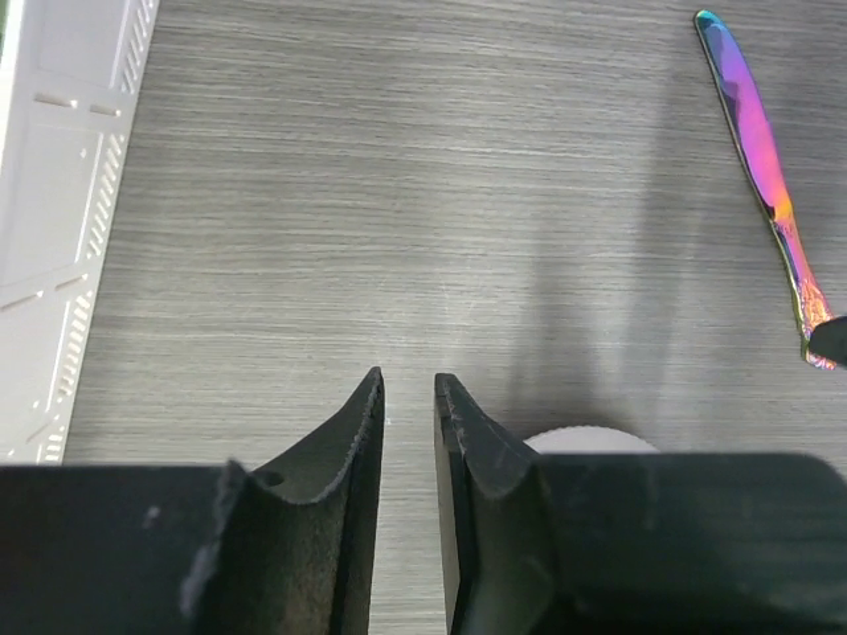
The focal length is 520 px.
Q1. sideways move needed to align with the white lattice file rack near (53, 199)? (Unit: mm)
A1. left: 145

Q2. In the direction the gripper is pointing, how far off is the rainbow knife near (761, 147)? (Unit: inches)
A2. 6.6

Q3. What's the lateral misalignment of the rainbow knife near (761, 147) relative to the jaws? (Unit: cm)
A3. right: 18.8

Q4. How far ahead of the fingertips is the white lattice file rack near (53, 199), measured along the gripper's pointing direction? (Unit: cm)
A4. 8.9

